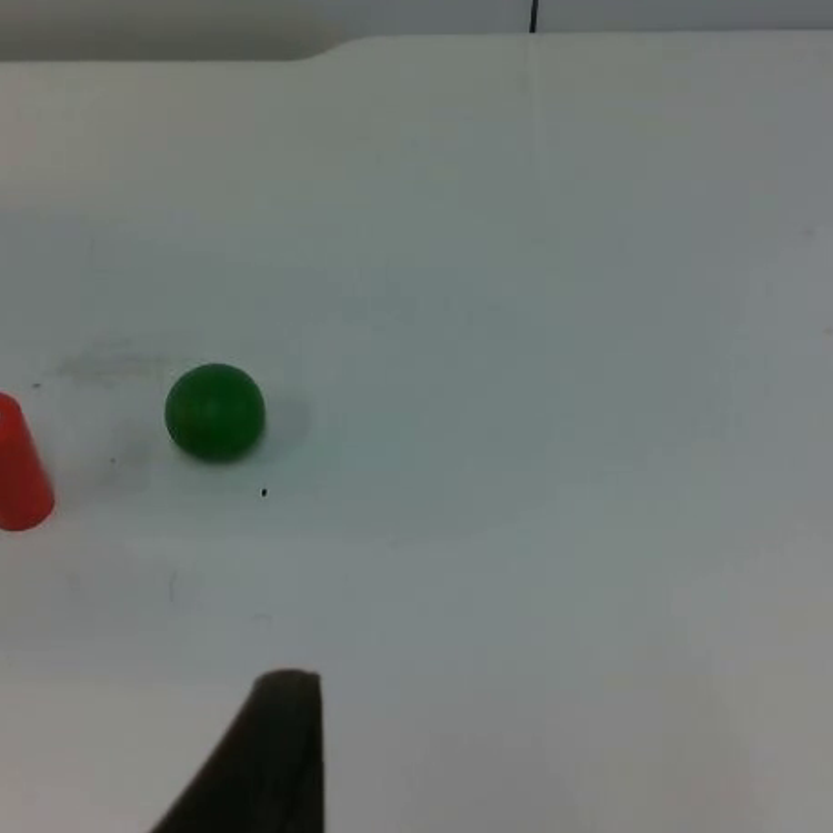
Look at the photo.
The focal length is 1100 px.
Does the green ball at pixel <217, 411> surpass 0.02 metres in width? Yes
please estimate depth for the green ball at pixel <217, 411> 0.473 metres
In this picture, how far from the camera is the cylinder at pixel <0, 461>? 0.438 metres
